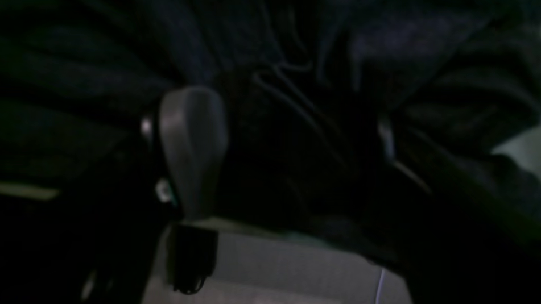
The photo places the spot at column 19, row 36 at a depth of eleven centimetres.
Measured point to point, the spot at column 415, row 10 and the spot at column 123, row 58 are ten centimetres apart.
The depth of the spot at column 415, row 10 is nine centimetres.
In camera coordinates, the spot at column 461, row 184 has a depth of seven centimetres.
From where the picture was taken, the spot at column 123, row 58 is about eleven centimetres away.
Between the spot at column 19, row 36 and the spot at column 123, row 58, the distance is four centimetres.
